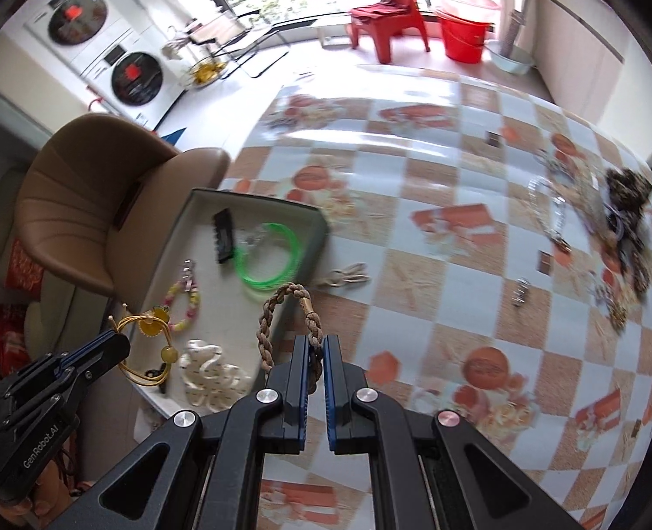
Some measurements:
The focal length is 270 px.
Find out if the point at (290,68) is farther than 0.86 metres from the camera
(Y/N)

Y

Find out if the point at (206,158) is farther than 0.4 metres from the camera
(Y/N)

Y

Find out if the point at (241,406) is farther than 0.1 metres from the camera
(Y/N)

N

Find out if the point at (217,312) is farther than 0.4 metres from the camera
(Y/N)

N

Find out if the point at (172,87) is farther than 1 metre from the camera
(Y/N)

Y

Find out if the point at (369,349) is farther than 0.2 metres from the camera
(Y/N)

Y

